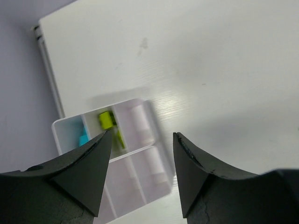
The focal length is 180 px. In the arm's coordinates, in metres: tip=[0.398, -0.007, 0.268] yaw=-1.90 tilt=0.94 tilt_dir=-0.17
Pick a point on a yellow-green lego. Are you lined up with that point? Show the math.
Yellow-green lego: at (106, 119)
Spot straight below the gripper: (173, 126)
Gap right in the image ≈ -0.124 m
Gap up in the image ≈ 0.013 m
Image right, in the arm's axes = (cos(yaw), sin(yaw)) = (cos(-1.90), sin(-1.90)) = (-0.323, -0.946)
Image up, in the arm's axes = (-sin(yaw), cos(yaw)) = (0.946, -0.323)
Move = gap right · image right + gap up · image up = -0.124 · (-0.323, -0.946) + 0.013 · (0.946, -0.323) = (0.052, 0.113) m
Goal = tip + move = (0.398, -0.007) + (0.052, 0.113) = (0.450, 0.106) m
Length of the move = √(0.052² + 0.113²) = 0.124 m
Lined up (within 0.02 m)? 0.124 ≥ 0.02, so no
